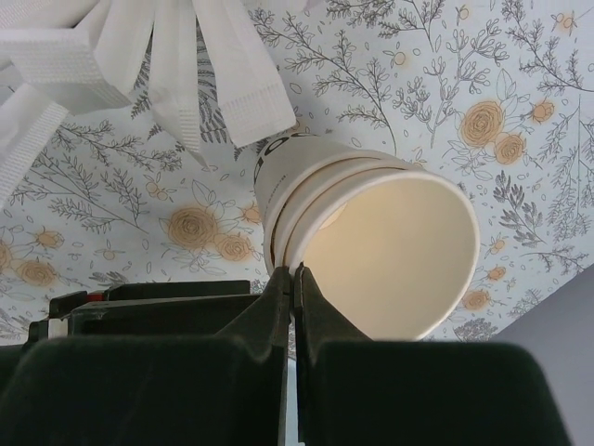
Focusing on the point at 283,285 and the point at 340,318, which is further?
the point at 283,285

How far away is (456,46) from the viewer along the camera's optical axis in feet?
0.91

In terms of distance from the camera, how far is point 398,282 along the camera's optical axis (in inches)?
7.42

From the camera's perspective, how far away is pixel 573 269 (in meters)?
0.41

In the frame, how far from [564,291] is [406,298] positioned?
38.3cm

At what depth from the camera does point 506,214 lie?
14.19 inches

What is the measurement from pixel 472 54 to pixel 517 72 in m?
0.04

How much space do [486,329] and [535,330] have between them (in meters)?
0.07

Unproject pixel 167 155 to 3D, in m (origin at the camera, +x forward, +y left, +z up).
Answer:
(0.284, 0.101, 0.056)

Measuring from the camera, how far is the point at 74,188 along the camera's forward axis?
28.5cm

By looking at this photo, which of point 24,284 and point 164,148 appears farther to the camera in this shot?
point 24,284

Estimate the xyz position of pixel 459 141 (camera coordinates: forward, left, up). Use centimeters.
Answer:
(31.6, -14.1, 7.4)

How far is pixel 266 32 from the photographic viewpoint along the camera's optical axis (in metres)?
0.25

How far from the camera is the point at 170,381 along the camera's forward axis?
0.03 meters

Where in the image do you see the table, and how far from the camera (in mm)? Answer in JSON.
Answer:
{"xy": [520, 56], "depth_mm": 287}

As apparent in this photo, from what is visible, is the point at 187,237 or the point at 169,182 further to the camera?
the point at 187,237

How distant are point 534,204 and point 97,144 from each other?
39.8cm

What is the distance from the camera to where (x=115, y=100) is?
0.08m
